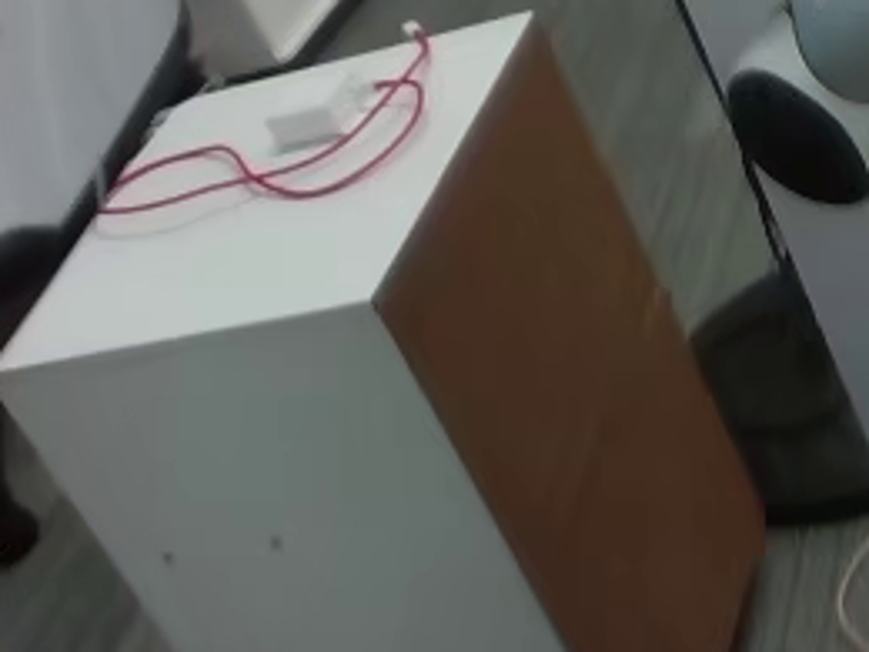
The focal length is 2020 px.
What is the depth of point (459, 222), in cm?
125.8
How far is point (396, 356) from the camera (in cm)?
116.1
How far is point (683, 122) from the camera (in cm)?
223.3
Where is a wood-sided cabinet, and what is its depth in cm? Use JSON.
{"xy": [442, 446], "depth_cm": 120.0}
